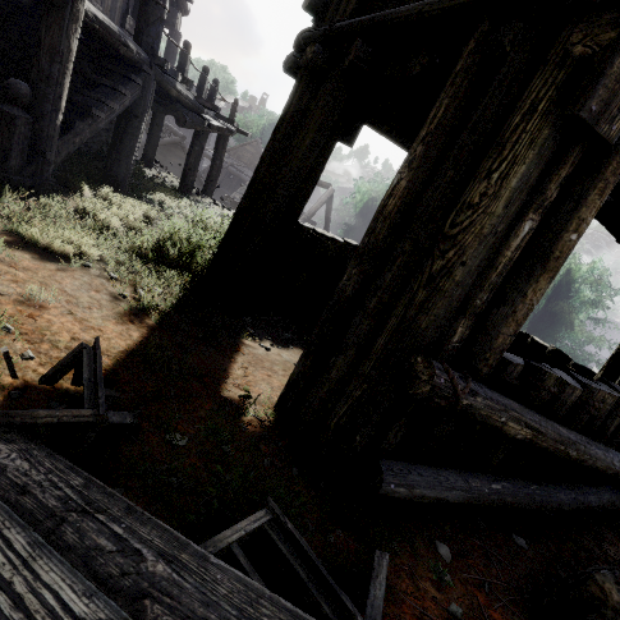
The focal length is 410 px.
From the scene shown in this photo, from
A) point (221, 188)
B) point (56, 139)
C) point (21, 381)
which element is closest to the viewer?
point (21, 381)

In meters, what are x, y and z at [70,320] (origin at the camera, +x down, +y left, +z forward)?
(0.08, 1.78, 2.87)

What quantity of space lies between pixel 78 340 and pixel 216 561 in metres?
2.07

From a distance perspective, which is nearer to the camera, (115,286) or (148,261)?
(115,286)

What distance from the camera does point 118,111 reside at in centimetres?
654

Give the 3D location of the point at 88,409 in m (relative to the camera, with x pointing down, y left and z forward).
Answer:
(0.47, 1.04, 1.81)

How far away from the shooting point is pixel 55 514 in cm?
123

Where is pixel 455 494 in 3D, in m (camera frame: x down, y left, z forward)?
(1.19, -0.92, 2.69)

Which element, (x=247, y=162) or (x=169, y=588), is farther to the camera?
(x=247, y=162)

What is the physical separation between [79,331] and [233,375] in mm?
1192

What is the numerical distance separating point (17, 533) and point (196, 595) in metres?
0.51

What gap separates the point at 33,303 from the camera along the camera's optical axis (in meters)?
2.84

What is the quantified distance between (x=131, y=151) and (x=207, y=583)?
25.7 feet

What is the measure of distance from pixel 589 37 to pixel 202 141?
11319mm

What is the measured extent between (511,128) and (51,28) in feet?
17.5

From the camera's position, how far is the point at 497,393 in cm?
263

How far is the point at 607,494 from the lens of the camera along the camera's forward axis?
3940 mm

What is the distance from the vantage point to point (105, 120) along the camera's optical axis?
20.6 ft

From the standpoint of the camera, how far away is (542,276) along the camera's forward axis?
2519mm

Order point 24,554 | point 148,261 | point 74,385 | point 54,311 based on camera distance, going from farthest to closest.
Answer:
point 148,261 > point 54,311 > point 74,385 > point 24,554

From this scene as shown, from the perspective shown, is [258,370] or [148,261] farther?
[148,261]

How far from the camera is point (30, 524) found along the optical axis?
3.77ft

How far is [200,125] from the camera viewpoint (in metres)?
10.4
